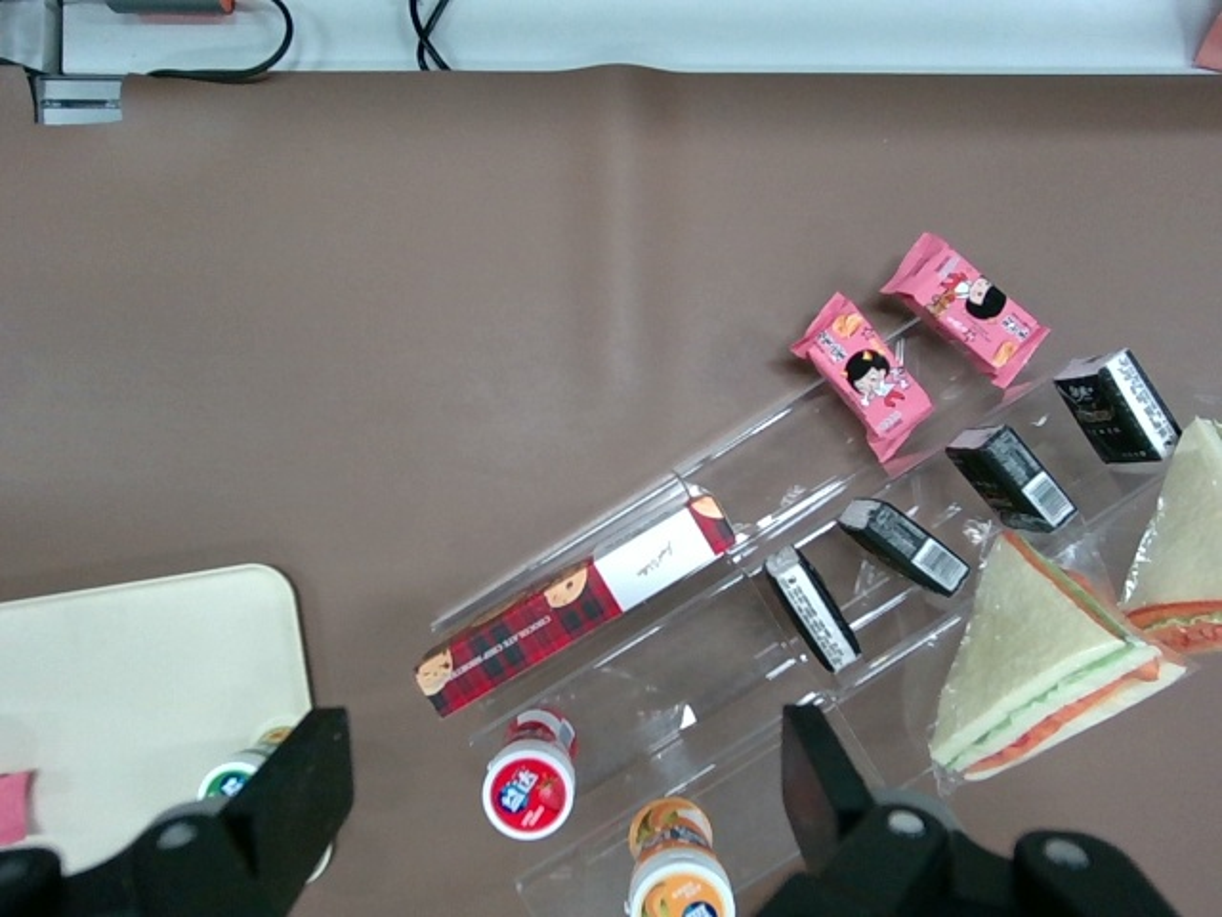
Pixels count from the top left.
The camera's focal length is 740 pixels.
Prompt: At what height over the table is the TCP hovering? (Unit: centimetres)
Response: 45.4 centimeters

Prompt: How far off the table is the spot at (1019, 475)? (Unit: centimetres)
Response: 14.2 centimeters

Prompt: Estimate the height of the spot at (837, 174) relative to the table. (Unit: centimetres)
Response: 0.0 centimeters

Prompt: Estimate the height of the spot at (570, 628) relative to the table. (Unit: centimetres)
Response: 11.0 centimeters

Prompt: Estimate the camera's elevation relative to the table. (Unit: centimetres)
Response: 61.0 centimeters

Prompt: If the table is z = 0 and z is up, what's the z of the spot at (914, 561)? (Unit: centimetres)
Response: 14.2 centimeters

